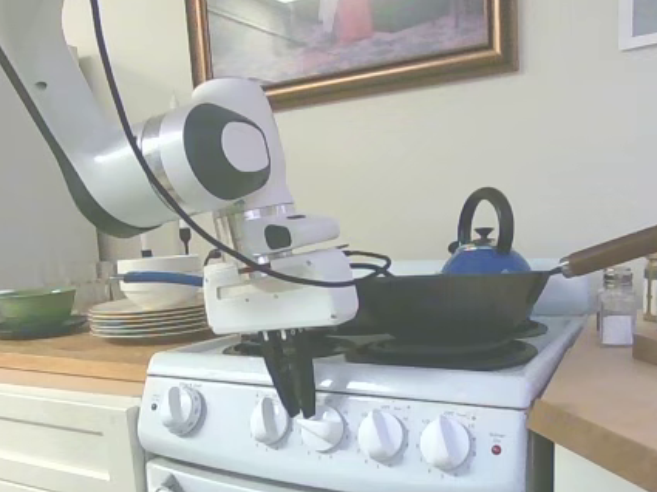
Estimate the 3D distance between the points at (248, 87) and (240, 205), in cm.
11.5
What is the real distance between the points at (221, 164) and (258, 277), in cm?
15.3
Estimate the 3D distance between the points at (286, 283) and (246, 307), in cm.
6.7
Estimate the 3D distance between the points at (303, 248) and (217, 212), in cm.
10.2
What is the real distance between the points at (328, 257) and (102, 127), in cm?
24.0
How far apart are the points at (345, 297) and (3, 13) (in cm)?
35.6
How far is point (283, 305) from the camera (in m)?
0.62
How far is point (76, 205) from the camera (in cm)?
55.9
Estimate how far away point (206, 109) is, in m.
0.52
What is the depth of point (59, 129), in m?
0.53
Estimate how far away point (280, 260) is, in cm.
59.5
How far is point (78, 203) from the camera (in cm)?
55.8
